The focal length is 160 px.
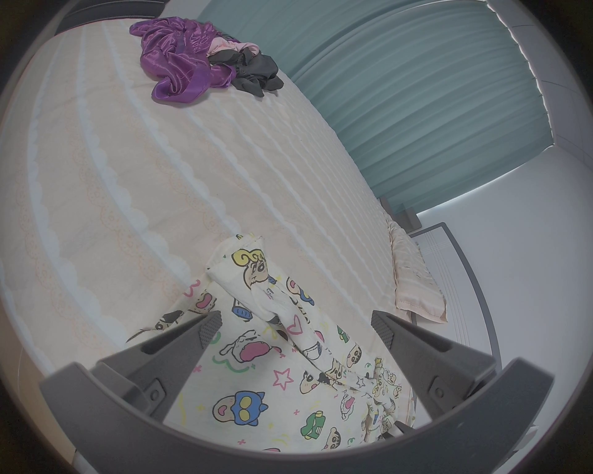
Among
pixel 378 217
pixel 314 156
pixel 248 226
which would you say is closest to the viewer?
pixel 248 226

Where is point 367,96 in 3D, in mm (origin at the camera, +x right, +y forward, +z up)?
(582, 961, 1133)

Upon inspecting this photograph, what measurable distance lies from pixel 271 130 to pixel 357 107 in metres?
1.218

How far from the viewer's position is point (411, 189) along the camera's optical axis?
132.8cm

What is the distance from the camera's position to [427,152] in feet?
3.464

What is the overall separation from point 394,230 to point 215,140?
1052 mm

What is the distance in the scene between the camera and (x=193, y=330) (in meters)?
0.065

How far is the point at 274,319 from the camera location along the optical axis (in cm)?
14.9

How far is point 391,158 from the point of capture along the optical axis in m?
1.213

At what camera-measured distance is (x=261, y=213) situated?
22.2cm

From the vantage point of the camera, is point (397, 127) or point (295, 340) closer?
point (295, 340)

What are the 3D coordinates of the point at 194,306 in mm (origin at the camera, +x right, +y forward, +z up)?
(-77, 104, -53)

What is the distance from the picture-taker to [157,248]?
4.48 inches

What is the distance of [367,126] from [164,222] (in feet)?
5.039

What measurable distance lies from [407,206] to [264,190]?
1759mm

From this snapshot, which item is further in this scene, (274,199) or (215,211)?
(274,199)

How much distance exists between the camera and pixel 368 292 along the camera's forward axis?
0.395 metres

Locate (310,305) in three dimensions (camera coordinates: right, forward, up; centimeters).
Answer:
(2.1, 20.7, -9.3)

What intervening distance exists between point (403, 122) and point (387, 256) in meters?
1.169

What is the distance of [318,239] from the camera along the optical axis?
0.303m

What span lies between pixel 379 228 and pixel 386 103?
1.074 m

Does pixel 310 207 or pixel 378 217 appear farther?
pixel 378 217

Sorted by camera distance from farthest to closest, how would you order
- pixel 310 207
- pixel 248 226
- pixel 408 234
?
1. pixel 408 234
2. pixel 310 207
3. pixel 248 226
